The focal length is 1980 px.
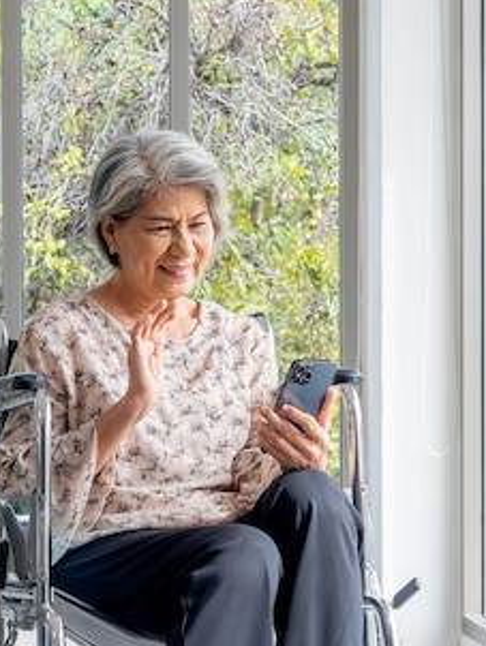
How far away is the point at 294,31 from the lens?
5037 mm

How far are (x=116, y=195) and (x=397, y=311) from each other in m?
1.85

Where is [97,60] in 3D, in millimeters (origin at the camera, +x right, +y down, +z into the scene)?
(-365, -657, 4999)

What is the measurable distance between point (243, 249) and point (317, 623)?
235 centimetres

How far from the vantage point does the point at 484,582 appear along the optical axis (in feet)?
15.4

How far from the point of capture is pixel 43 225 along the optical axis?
4989 millimetres

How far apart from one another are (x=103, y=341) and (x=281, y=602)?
1.82 feet

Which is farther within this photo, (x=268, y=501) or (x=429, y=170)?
(x=429, y=170)

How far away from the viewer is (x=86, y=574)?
9.55 ft

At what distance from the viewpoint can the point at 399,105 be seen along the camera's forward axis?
481 centimetres

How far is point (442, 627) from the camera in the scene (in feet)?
15.9

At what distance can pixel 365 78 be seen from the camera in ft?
16.3

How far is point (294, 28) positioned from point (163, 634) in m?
2.54

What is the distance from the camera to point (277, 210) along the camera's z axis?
5014 millimetres

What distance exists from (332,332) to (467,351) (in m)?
0.43

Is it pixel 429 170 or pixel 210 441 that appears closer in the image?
pixel 210 441

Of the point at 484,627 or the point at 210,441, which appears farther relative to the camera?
the point at 484,627

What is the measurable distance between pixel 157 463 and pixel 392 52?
6.67 feet

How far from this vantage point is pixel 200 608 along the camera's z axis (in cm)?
264

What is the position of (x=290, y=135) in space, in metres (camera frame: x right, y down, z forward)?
(0.12, -0.47, 5.02)

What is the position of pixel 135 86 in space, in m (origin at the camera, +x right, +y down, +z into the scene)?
(-0.27, -0.59, 5.00)
